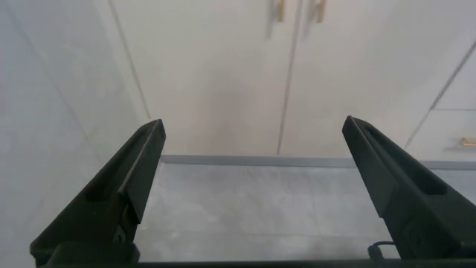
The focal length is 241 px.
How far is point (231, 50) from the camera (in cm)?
58.6
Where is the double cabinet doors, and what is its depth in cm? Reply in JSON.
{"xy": [223, 67], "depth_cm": 61.8}
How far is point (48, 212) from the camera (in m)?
0.427
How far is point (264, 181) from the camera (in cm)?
90.4
